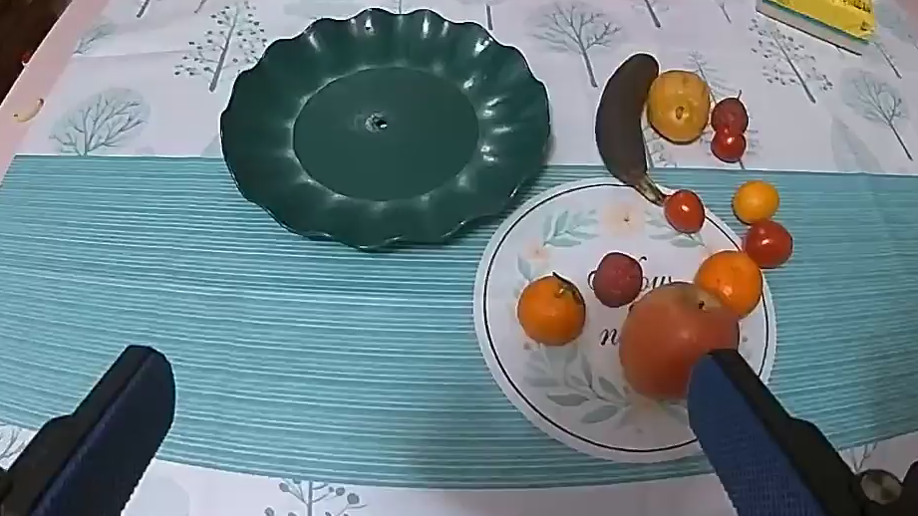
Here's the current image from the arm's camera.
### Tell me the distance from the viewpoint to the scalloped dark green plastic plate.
45.9 centimetres

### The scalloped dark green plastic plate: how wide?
24.1 centimetres

